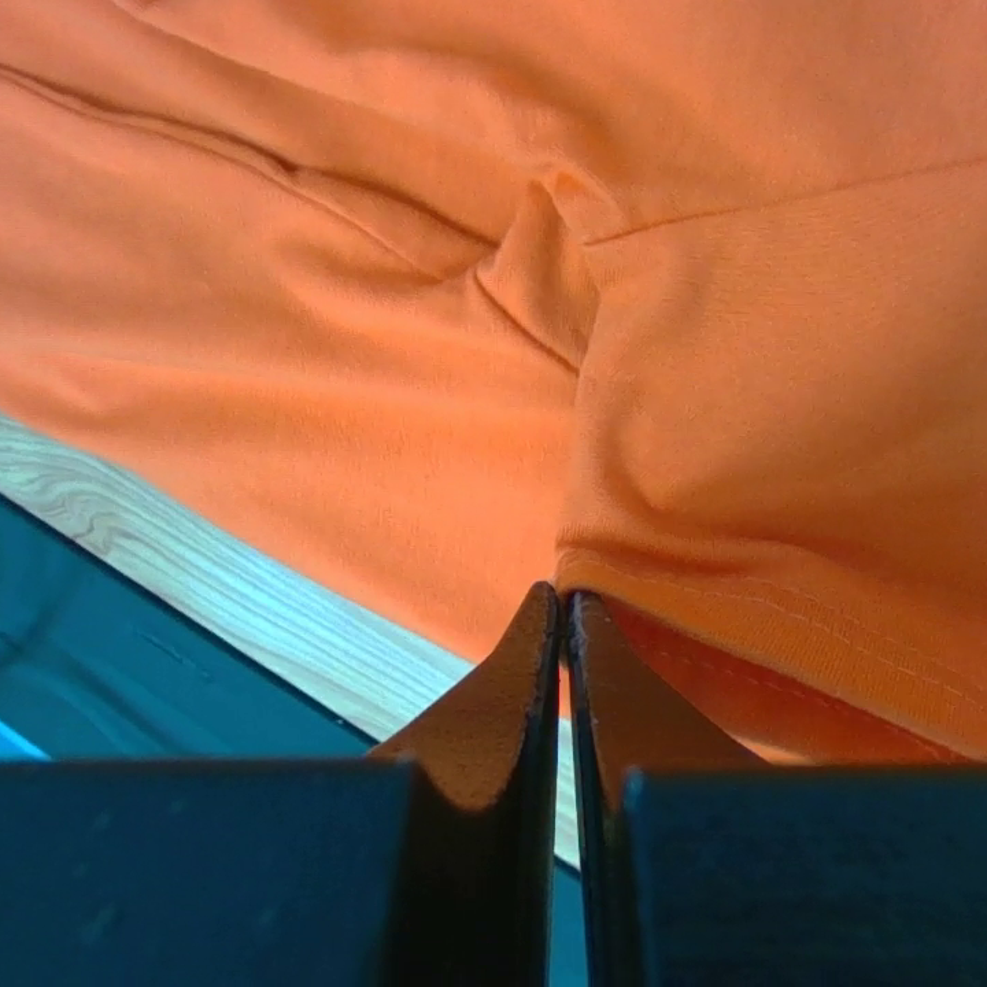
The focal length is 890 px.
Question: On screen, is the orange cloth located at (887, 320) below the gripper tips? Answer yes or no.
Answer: No.

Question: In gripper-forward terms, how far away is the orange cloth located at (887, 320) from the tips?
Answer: 29 millimeters forward.

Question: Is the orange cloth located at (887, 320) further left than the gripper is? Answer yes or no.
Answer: no

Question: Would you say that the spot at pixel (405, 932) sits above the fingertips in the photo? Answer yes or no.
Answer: No.

